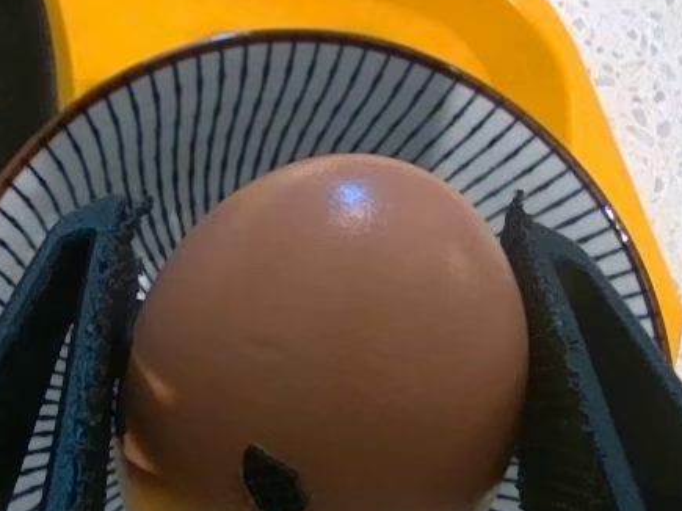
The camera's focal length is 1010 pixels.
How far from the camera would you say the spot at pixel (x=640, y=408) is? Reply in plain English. 9.5 centimetres from the camera.
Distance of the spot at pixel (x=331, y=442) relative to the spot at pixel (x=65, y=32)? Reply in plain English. Close to 13.9 centimetres.
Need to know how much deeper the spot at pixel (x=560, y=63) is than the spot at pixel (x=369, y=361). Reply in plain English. Depth difference is 13.6 centimetres.
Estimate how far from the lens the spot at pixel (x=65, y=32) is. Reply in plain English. About 20.6 centimetres from the camera.
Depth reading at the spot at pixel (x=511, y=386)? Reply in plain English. Close to 10.2 centimetres.
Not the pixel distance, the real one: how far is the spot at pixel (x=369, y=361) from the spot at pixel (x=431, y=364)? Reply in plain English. Roughly 0.6 centimetres.
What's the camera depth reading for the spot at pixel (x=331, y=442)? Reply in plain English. The depth is 9.6 centimetres.
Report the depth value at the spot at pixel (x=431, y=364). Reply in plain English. It's 9.7 centimetres away.
